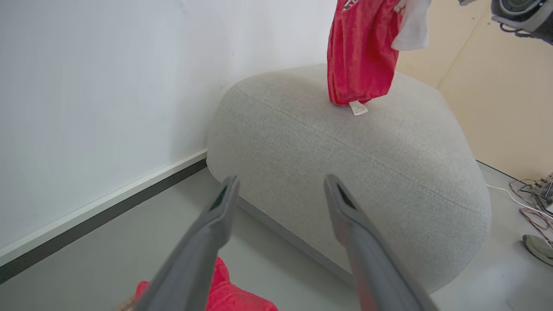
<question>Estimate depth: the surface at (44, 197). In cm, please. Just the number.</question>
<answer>34.0</answer>
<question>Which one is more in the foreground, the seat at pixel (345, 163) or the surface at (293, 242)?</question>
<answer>seat at pixel (345, 163)</answer>
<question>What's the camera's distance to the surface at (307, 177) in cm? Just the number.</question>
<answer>37.5</answer>
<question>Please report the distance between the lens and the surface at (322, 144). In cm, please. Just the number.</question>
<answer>36.2</answer>
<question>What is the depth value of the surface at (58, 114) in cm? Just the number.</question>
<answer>30.4</answer>
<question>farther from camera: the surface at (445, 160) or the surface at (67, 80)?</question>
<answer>surface at (445, 160)</answer>
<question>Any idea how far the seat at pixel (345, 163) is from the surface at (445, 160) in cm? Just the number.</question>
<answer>17.3</answer>
